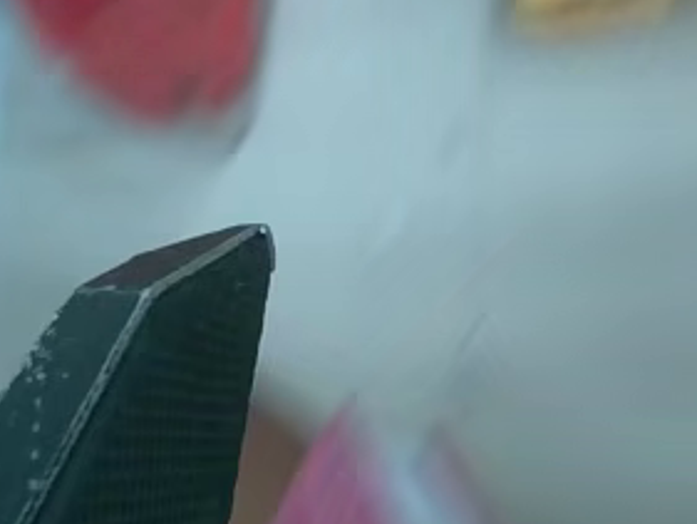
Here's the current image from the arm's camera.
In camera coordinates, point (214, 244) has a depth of 10.0 centimeters.
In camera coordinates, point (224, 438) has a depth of 9.4 centimeters.
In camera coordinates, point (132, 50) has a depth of 46.1 centimeters.
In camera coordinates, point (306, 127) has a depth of 45.9 centimeters.
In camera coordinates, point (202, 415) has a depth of 8.7 centimeters.
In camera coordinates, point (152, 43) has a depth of 46.8 centimeters.
